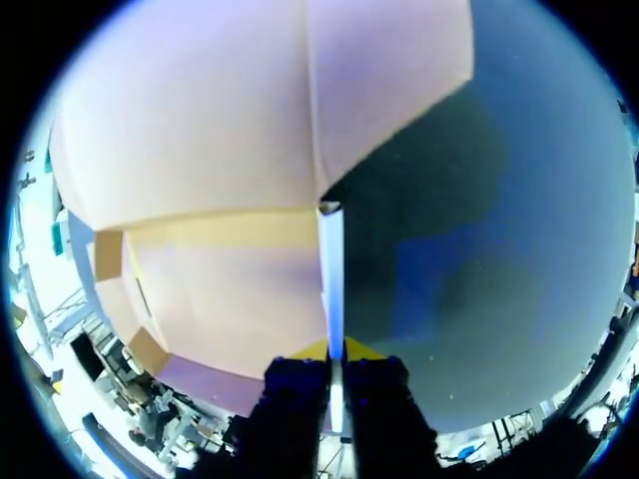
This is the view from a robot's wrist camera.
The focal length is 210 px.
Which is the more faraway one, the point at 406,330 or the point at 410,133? The point at 406,330.
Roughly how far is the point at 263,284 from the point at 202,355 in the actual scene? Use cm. approx 11.6 centimetres
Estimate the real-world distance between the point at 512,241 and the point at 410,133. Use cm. Roughly 8.4 centimetres in a straight line.
